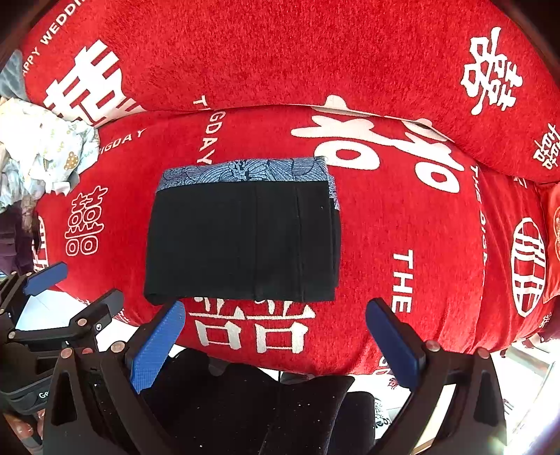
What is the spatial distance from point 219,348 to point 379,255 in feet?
1.15

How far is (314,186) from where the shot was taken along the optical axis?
296 millimetres

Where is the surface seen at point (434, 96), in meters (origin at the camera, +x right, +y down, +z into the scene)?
(0.302, -0.272, 0.262)

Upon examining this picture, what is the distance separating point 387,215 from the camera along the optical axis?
350 mm

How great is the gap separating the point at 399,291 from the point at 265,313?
0.24 meters

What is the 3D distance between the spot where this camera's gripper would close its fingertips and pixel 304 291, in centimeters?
15.4

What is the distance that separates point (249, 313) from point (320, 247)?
6.92 inches

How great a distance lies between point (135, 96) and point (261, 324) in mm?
587

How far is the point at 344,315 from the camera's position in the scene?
1.116 feet

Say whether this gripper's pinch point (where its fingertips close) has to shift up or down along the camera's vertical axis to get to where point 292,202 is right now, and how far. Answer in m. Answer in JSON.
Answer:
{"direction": "up", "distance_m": 0.086}

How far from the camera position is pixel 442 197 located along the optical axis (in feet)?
1.13

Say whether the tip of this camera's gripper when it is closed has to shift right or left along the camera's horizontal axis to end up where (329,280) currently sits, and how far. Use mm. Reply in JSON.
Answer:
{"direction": "right", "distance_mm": 67}

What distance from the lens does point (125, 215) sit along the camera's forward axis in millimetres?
419

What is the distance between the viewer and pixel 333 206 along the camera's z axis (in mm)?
306

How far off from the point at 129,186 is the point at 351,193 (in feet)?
1.65

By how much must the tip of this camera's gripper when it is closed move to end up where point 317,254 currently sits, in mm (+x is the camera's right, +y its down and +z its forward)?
(53, -15, 156)

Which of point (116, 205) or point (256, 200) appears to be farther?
point (116, 205)

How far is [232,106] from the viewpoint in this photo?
1.302 ft

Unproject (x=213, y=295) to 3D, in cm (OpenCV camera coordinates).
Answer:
(-9.1, 8.2, 29.1)

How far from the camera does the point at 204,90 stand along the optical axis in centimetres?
35.4

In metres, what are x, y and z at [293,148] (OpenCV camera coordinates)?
(0.030, -0.175, 0.395)

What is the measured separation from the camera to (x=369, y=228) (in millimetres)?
351

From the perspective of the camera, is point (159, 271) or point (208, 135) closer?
point (159, 271)

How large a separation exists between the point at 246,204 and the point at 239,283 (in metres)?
0.11

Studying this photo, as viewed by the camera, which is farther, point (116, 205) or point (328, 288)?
point (116, 205)
